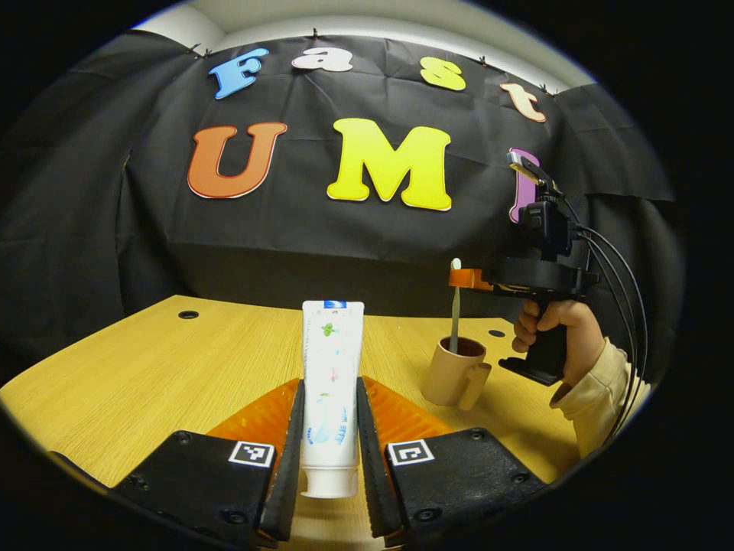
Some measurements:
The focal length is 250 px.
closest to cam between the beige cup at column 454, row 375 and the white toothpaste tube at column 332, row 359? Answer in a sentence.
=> In this photo, of the beige cup at column 454, row 375 and the white toothpaste tube at column 332, row 359, the one closer to the camera is the white toothpaste tube.
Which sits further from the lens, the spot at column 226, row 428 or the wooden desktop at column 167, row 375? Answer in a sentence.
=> Seen from the camera, of the wooden desktop at column 167, row 375 and the spot at column 226, row 428 the further one is the wooden desktop at column 167, row 375.
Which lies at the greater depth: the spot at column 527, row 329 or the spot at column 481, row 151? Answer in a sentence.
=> In this photo, of the spot at column 527, row 329 and the spot at column 481, row 151, the more distant one is the spot at column 481, row 151.
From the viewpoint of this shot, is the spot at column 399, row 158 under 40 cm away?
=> No.
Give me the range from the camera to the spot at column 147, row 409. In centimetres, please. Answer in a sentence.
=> In camera coordinates, the spot at column 147, row 409 has a depth of 15.3 cm.
